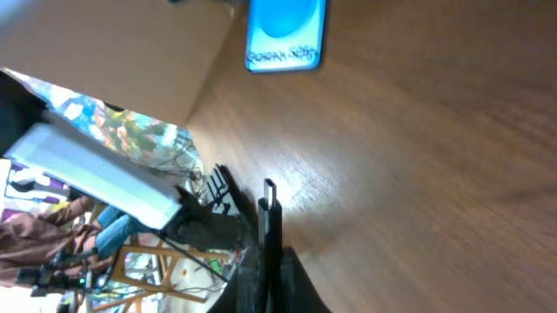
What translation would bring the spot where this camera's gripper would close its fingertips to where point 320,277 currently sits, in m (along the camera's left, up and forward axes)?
(-0.062, -0.134, 0.293)

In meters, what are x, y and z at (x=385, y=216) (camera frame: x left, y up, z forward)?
(-0.131, -0.073, 0.339)

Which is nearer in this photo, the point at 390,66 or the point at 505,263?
the point at 505,263

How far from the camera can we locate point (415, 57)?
0.361m

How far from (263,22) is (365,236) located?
0.891 feet

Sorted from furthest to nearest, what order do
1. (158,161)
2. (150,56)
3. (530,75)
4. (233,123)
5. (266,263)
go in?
1. (158,161)
2. (150,56)
3. (233,123)
4. (530,75)
5. (266,263)

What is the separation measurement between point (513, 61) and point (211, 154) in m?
0.627

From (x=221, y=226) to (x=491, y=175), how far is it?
378mm

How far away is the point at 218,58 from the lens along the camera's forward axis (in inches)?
34.51

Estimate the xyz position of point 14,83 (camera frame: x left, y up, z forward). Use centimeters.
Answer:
(27.8, 7.7, 29.7)

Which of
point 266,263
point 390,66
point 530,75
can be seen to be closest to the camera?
point 266,263

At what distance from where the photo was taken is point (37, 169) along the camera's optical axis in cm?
30.7

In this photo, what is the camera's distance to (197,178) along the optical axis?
2943mm

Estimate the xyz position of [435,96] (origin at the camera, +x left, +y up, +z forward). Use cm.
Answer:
(-18.7, 7.0, 32.9)

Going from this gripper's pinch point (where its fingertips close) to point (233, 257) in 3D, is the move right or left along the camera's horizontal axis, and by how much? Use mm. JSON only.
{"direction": "left", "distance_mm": 73}

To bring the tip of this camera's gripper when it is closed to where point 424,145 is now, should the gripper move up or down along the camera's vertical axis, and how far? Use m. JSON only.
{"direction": "up", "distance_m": 0.046}

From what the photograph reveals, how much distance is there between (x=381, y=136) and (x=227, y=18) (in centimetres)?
68.8

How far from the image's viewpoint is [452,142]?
0.302 m

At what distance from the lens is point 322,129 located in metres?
0.457

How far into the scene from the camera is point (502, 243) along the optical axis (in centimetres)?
25.0

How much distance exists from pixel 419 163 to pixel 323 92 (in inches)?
8.25

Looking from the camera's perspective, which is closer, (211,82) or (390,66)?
(390,66)

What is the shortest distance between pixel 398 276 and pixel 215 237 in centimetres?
28.0

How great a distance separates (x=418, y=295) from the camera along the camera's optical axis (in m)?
0.291

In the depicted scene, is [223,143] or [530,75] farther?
[223,143]

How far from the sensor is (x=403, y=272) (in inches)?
12.13

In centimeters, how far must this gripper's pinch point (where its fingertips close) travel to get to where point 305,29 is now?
19.4
